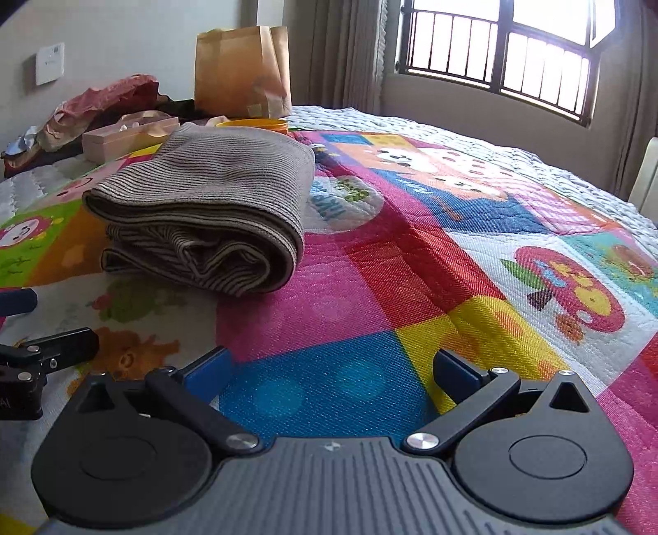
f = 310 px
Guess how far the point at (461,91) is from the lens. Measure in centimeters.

It's 157 centimeters away.

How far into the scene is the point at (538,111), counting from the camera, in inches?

Looks like 54 inches.

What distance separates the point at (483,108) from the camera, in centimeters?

The camera is 155 centimeters from the point at (483,108).

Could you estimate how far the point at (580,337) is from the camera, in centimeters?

About 17 centimeters from the camera.

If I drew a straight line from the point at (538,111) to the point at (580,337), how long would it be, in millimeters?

roughly 1945 millimeters

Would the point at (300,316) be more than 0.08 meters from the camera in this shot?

yes

